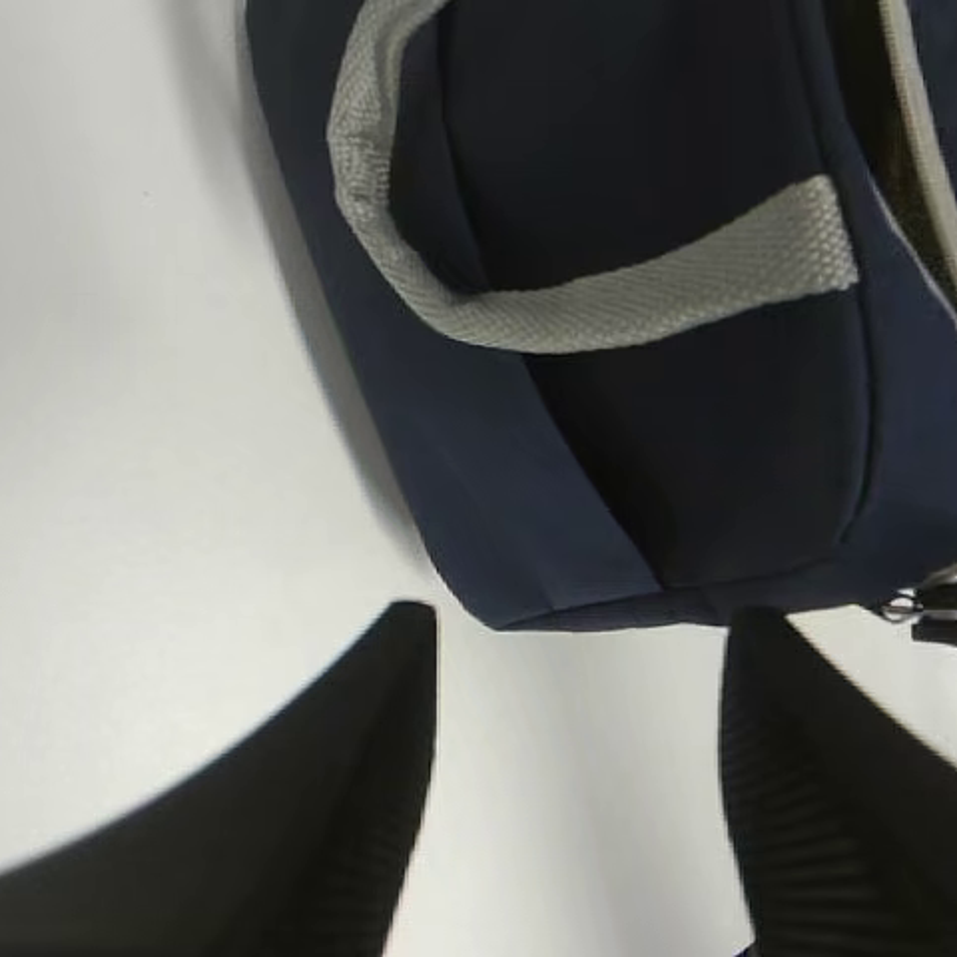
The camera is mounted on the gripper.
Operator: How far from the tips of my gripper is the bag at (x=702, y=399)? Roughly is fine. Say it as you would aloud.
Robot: Nine centimetres.
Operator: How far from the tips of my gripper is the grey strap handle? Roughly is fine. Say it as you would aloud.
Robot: Nine centimetres.
